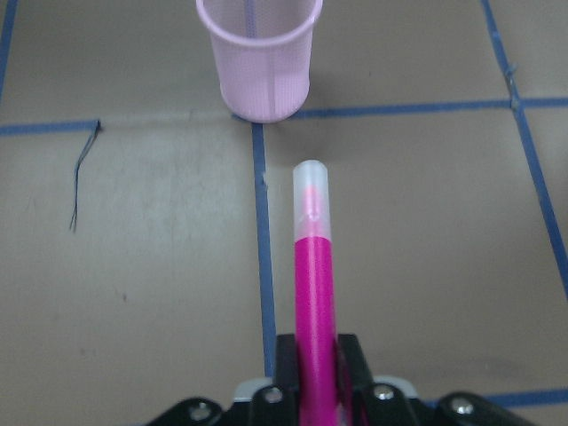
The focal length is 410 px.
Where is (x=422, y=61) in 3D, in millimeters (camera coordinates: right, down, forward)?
(130, -144, 392)

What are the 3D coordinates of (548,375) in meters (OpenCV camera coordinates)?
(0.193, 0.120, 0.301)

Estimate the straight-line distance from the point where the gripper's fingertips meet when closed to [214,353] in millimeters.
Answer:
166

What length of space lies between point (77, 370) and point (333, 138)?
0.895ft

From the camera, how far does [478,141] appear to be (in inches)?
14.36

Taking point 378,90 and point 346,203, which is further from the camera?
point 378,90

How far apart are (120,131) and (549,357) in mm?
392

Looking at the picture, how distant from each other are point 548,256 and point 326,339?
269 mm

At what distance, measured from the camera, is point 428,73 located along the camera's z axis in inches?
15.28

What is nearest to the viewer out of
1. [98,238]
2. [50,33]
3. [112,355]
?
[112,355]

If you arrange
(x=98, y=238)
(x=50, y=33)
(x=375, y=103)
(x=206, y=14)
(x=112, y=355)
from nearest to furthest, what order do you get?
(x=206, y=14) < (x=112, y=355) < (x=98, y=238) < (x=375, y=103) < (x=50, y=33)

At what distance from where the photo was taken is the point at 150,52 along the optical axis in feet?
1.294

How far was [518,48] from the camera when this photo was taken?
39.8 centimetres

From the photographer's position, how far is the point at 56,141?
36.3 cm

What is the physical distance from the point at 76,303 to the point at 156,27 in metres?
0.269

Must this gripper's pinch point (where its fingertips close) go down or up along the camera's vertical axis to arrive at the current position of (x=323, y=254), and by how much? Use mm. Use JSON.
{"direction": "up", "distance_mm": 41}

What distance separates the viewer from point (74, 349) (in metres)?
0.306

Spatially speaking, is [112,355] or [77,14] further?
[77,14]

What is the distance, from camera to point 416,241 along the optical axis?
0.334 metres

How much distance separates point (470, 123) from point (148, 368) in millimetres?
337

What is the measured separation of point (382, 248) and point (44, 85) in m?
0.339

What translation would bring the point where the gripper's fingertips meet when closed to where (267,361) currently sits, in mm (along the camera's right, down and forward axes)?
(-25, 52, 143)

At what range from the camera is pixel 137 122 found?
369mm

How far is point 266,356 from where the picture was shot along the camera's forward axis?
305mm

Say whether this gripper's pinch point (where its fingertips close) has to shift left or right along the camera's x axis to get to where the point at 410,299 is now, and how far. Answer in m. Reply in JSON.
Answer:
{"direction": "right", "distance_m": 0.085}

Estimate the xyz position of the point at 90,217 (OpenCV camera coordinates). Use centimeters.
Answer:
(-16.0, 0.4, 34.0)

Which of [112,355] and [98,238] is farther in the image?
[98,238]
